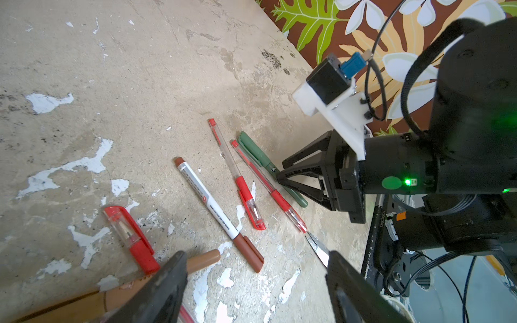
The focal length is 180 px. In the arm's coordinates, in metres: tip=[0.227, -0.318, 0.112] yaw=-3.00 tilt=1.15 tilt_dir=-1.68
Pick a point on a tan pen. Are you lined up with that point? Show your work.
Tan pen: pixel (201, 259)
Going straight down, the gripper lands at: (204, 276)
Error right in the image ≈ -0.011 m
Error up in the image ≈ 0.011 m
Image right, in the arm's axes = (cos(yaw), sin(yaw)) = (cos(-3.00), sin(-3.00)) = (-0.990, -0.141)
Image up, in the arm's axes = (-sin(yaw), cos(yaw)) = (0.141, -0.990)
Move = error right × image right + error up × image up = -0.011 × (-0.990, -0.141) + 0.011 × (0.141, -0.990) = (0.012, -0.009) m
Target = tip + move = (0.227, -0.318) + (0.012, -0.009) = (0.239, -0.327) m
Distance to move = √(0.012² + (-0.009)²) = 0.015 m
Lined up (within 0.02 m)? 0.015 < 0.02, so yes
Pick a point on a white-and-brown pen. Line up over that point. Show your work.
White-and-brown pen: pixel (206, 195)
Going straight down, the gripper lands at: (204, 276)
Error right in the image ≈ -0.013 m
Error up in the image ≈ 0.067 m
Image right, in the arm's axes = (cos(yaw), sin(yaw)) = (cos(-3.00), sin(-3.00)) = (-0.990, -0.141)
Image up, in the arm's axes = (-sin(yaw), cos(yaw)) = (0.141, -0.990)
Move = error right × image right + error up × image up = -0.013 × (-0.990, -0.141) + 0.067 × (0.141, -0.990) = (0.022, -0.064) m
Target = tip + move = (0.227, -0.318) + (0.022, -0.064) = (0.249, -0.382) m
Distance to move = √(0.022² + (-0.064)²) = 0.068 m
Lined up to begin with (within 0.02 m)? 0.068 ≥ 0.02, so no
